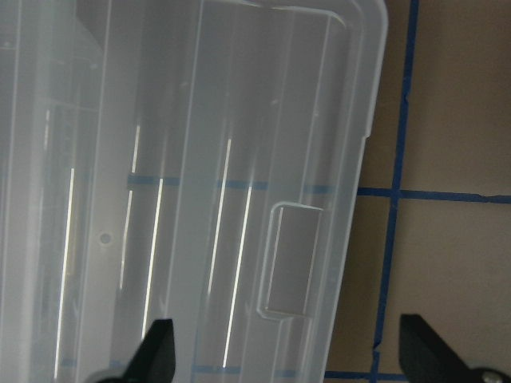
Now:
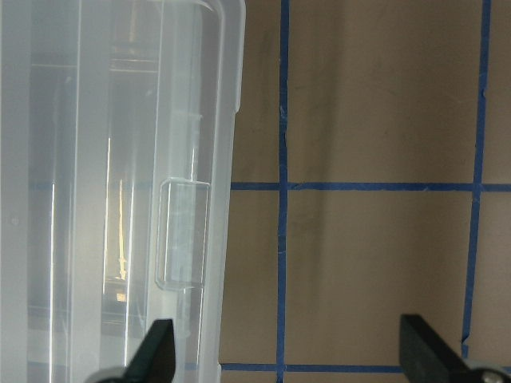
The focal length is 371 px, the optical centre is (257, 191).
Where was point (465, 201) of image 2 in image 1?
[383, 207]
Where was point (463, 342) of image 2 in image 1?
[375, 349]
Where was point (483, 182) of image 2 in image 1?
[401, 188]
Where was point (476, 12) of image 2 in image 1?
[403, 13]
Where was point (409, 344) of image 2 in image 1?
on the gripper
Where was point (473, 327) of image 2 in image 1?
[386, 334]
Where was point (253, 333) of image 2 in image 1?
hidden
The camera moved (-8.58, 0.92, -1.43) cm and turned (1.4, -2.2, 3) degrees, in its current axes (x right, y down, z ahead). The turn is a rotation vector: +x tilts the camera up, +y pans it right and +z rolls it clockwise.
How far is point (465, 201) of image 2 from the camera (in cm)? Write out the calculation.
Match in image 1: (383, 207)
Lens distortion: small
With the camera's turn undone = (383, 207) rotated by (-1.4, 2.2, -3) degrees = (400, 209)
Parallax in x = 400 - 465 = -65 px
Pixels from centre = 400 - 257 = 143 px
Depth = (focal length · move right - pixels from centre · move ahead) / parallax = (371 · (-8.58) - 143 · (-1.43)) / (-65) = (-3183.18 - (-204.49)) / (-65) = -2978.69 / (-65) = 45.8 cm
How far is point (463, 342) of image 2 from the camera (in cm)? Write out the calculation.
Match in image 1: (375, 349)
Lens distortion: small
With the camera's turn undone = (375, 349) rotated by (-1.4, 2.2, -3) degrees = (401, 355)
Parallax in x = 401 - 463 = -62 px
Pixels from centre = 401 - 257 = 144 px
Depth = (focal length · move right - pixels from centre · move ahead) / parallax = (371 · (-8.58) - 144 · (-1.43)) / (-62) = (-3183.18 - (-205.92)) / (-62) = -2977.26 / (-62) = 48.0 cm
